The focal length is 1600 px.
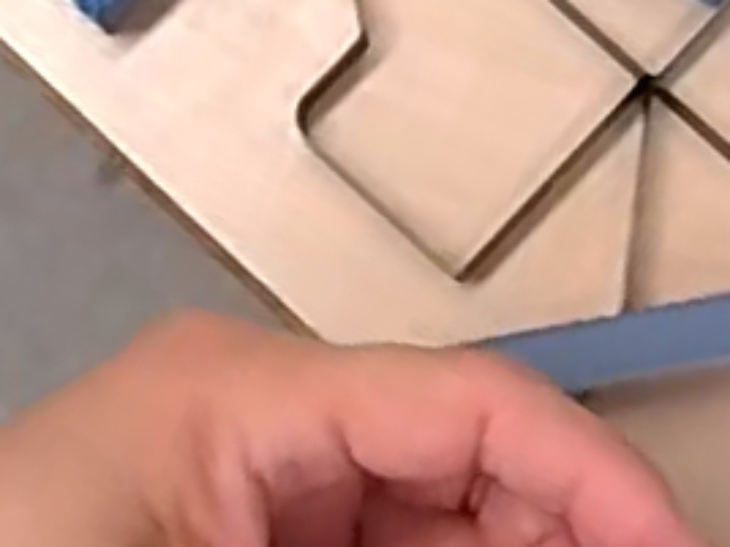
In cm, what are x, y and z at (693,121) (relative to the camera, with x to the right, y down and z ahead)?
(6.4, -3.0, 30.8)

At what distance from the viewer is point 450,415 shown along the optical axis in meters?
0.232

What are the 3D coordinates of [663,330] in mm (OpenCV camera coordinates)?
(54, 10, 287)

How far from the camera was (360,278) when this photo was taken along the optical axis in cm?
30.8

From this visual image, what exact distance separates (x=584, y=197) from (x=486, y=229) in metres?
0.021

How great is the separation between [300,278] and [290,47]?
0.048 metres

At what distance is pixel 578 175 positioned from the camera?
309mm

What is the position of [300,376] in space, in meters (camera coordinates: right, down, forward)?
(-0.009, 0.015, 0.230)

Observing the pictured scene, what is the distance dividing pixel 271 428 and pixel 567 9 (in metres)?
0.125

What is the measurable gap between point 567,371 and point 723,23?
0.257ft

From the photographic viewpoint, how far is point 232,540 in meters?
0.230

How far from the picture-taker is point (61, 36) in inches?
12.54

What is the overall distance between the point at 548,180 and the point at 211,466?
0.352 ft

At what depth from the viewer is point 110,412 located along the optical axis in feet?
0.757

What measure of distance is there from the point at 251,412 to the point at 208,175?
94 millimetres

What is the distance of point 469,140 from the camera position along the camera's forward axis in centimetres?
31.1

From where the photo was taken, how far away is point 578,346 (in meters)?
0.286

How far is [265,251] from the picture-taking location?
1.015 ft
